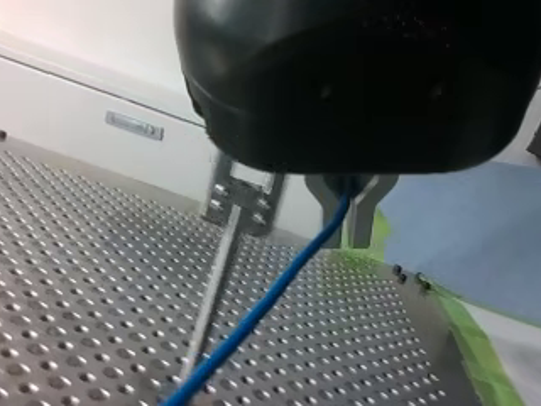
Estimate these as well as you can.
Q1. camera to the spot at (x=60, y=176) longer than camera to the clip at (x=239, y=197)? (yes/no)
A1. yes

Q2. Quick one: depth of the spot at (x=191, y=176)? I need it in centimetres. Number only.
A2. 109.7

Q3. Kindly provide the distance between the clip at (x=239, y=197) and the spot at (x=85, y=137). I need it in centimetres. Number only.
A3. 95.6

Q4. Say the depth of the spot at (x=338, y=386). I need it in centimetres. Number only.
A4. 33.1

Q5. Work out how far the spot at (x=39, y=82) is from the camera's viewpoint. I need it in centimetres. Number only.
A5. 107.8

